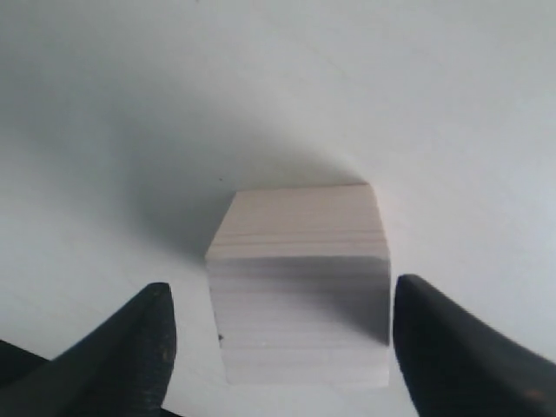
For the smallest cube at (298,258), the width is 5 cm.
